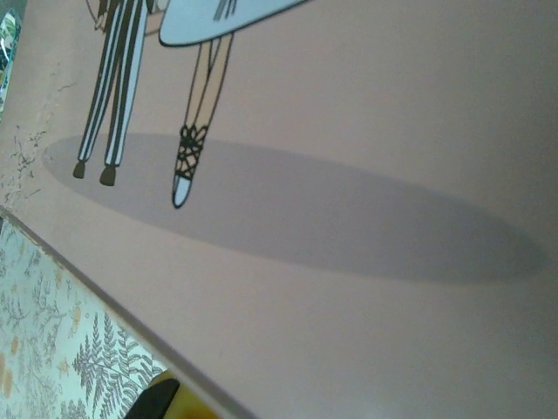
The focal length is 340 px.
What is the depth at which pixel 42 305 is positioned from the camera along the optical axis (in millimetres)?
322

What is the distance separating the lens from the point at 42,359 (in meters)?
0.302

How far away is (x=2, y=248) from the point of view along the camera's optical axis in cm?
46.2

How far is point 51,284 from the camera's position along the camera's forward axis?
1.033ft

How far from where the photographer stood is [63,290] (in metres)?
0.293

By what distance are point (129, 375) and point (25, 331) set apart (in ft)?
0.725

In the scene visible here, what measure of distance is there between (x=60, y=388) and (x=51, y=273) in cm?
10.5

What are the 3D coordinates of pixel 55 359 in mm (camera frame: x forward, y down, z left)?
(283, 126, 190)

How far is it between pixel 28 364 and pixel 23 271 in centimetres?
10.8

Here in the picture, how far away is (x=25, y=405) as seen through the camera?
31.2cm

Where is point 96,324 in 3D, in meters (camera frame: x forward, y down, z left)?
(0.241, 0.082, 0.132)

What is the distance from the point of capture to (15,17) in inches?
14.25

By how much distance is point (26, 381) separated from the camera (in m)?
0.320

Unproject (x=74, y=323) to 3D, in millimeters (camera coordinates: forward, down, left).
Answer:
(266, 90, 164)

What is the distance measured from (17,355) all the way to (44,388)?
0.094 m

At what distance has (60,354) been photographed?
0.277 meters
